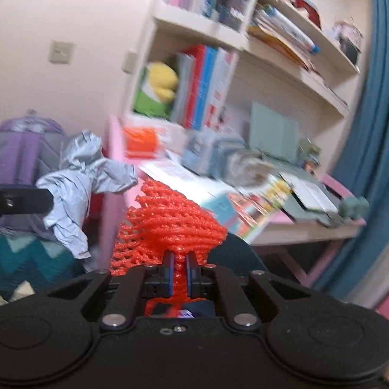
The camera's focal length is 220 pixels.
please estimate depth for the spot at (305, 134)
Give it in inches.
I'd estimate 45.7 in.
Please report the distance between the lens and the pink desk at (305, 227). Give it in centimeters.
Approximately 62.1 cm.
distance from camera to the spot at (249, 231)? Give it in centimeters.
Somewhere near 42.8 cm.
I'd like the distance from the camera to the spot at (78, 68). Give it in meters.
Estimated at 0.651 m.
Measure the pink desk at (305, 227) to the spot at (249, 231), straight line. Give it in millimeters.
The distance is about 304 mm.
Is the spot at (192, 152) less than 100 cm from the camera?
Yes.
